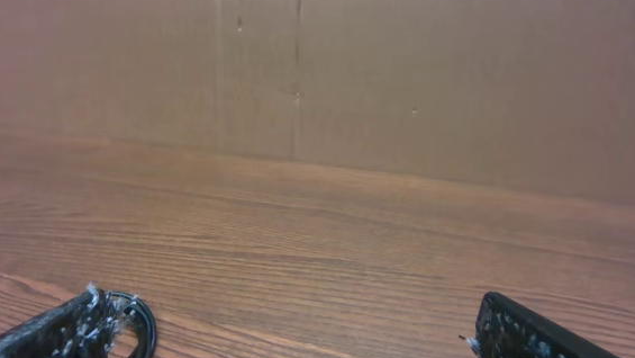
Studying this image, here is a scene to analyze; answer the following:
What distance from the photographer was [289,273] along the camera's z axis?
0.391m

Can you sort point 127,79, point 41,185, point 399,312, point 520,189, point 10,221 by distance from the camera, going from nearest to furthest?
point 399,312 → point 10,221 → point 41,185 → point 520,189 → point 127,79

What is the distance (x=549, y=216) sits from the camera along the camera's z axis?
0.529m

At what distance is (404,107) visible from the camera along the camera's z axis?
0.597 meters

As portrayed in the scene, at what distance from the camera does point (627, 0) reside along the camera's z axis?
0.490 m

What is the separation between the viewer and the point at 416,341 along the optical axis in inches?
12.57

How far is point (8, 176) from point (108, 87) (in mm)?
234

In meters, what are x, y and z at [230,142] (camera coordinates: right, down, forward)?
(-0.164, -0.069, 0.683)

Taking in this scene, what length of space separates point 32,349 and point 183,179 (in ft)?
1.767

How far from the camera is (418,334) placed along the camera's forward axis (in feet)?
1.073

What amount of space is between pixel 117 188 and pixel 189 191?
11.0cm

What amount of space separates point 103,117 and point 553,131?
2.652 ft

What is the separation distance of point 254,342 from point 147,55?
0.558 metres

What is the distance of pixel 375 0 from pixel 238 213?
1.214 ft

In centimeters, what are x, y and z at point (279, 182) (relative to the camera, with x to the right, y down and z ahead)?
(-6.2, 0.6, 58.3)

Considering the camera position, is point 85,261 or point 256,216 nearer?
point 85,261

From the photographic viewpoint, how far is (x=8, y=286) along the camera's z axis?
13.63 inches

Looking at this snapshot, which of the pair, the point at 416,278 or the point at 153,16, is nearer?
the point at 416,278

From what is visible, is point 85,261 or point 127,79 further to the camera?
point 127,79

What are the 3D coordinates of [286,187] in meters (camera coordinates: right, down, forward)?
(-0.050, 0.013, 0.571)

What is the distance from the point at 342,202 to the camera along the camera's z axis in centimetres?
53.9

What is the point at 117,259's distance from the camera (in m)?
0.394

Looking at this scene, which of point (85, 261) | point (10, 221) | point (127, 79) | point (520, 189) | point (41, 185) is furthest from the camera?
point (127, 79)
